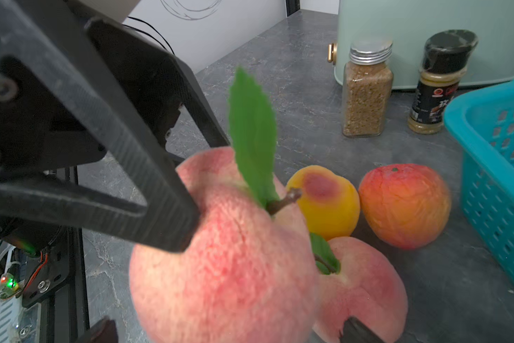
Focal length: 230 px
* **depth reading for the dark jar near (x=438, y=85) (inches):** 10
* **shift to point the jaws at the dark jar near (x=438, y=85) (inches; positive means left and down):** -9, -2
